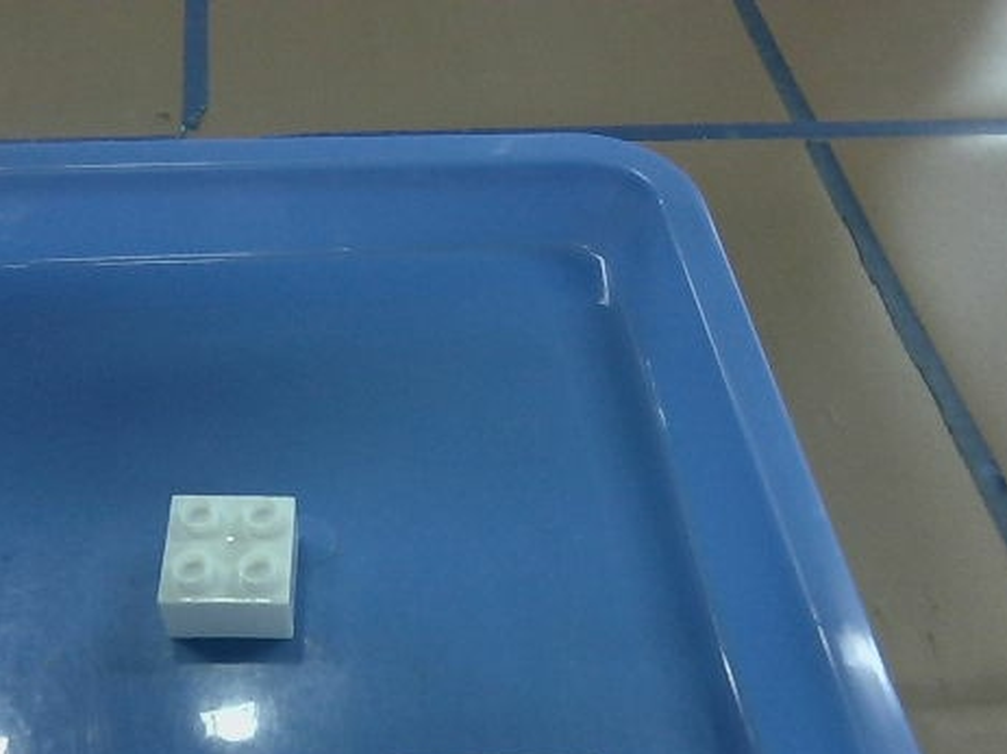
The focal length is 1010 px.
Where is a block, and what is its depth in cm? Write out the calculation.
Pixel: (227, 585)
Opposite edges: (226, 496), (226, 635)
Size in pixels = 635 - 496 = 139 px
Real size ≈ 3.4 cm
Distance = focal length * real size / size in pixels = 1010 * 3.4 / 139 = 24.7 cm
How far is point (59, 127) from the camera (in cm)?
36.5
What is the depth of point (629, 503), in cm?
28.3
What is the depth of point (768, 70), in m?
0.407
